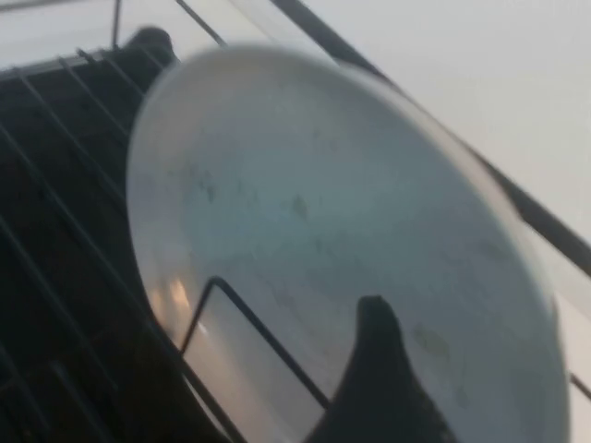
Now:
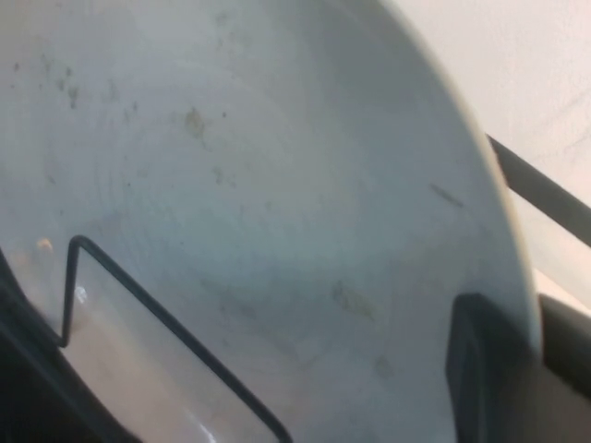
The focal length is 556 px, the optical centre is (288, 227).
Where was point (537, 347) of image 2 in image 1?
on the gripper
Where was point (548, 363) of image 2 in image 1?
on the gripper
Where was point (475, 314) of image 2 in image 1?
on the gripper
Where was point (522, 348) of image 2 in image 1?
on the gripper
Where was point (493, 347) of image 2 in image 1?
on the gripper
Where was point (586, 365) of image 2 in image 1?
on the gripper
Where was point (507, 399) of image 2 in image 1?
on the gripper
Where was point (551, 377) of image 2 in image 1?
on the gripper
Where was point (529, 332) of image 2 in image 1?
on the gripper
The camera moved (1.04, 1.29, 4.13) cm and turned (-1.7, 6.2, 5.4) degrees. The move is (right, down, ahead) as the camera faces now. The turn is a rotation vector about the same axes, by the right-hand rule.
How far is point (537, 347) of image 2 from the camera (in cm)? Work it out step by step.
Same point in image 1: it moves with the camera, so can't triangulate
Depth by eye ≈ 9.0 cm
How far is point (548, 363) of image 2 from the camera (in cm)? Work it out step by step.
Same point in image 1: it moves with the camera, so can't triangulate
Depth by eye ≈ 8.7 cm
